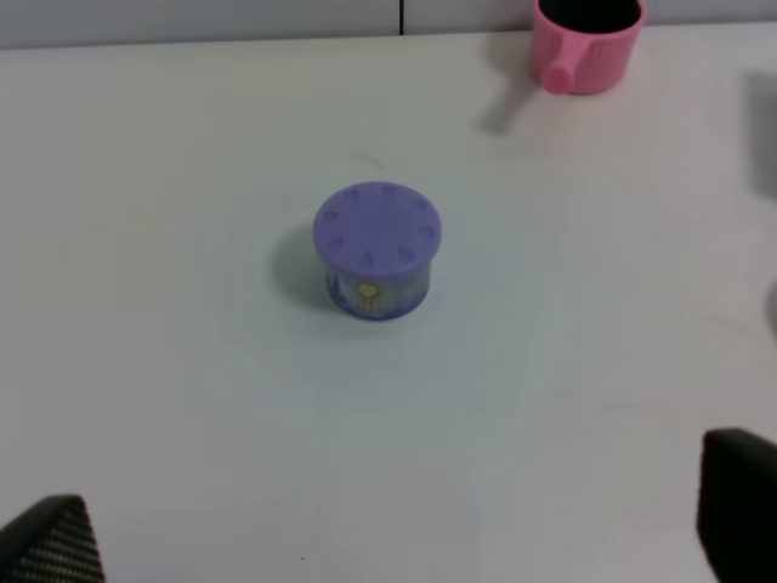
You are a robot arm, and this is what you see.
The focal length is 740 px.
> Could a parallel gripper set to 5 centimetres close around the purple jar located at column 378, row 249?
no
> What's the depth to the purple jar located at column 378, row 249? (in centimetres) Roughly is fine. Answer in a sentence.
The distance from the camera to the purple jar located at column 378, row 249 is 39 centimetres.
